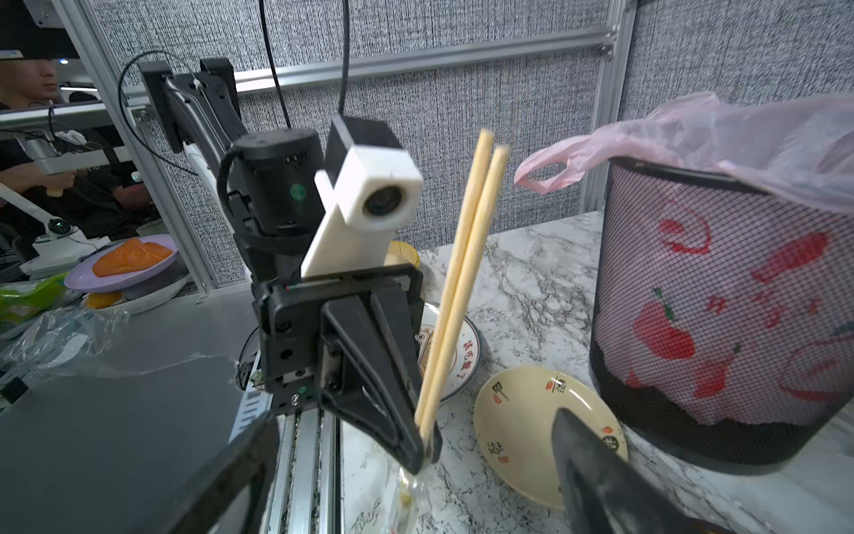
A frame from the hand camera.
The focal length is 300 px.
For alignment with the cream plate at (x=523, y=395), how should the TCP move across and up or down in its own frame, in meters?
0.133 m right; 0.224 m down
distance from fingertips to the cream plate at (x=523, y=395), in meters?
0.331 m
